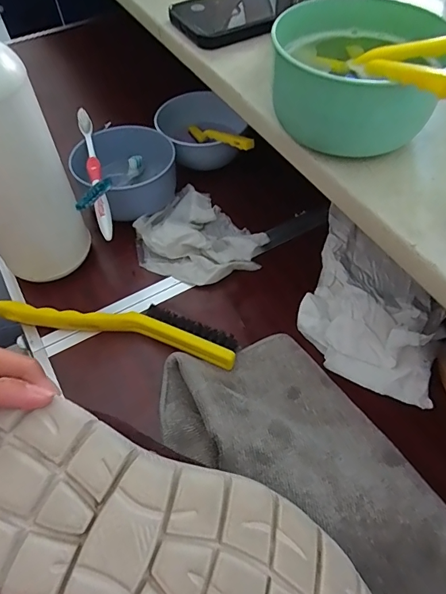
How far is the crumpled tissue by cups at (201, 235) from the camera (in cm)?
42.2
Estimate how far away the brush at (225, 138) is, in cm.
46.6
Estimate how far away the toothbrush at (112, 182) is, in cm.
41.6
